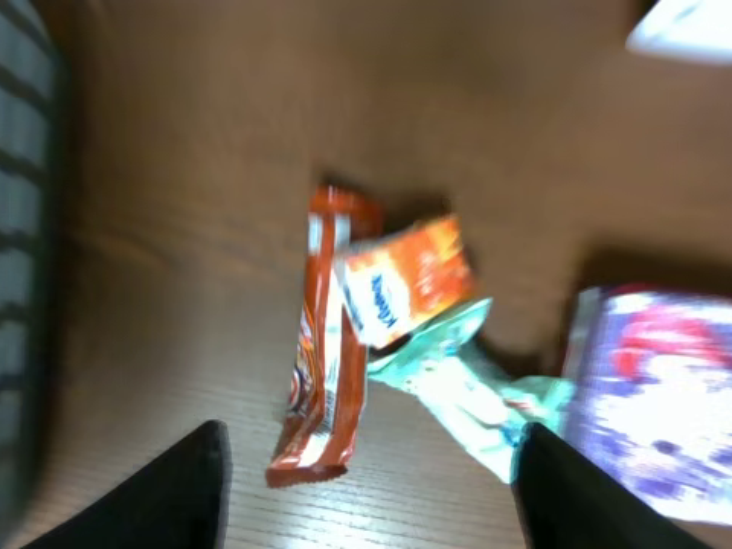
Horizontal alignment with the purple packet near (697, 366) requires moving which way, left or right?
Answer:
I'd say right.
How far does the arm still need to advance before the fingertips are even with the brown snack bar near (314, 449)? (in millimeters) No need to be exact.
Answer:
136mm from the fingertips.
Does the small orange packet near (403, 276) lie closer than 70mm to the tips of the claw?
Answer:
nope
Tell me which way, left or right, the TCP should go for the brown snack bar near (314, 449).
Answer:
Left, as far as I can tell.
Quick one: depth of the purple packet near (697, 366)? (in millimeters) No need to be exact.
Answer:
The camera is 259mm from the purple packet near (697, 366).
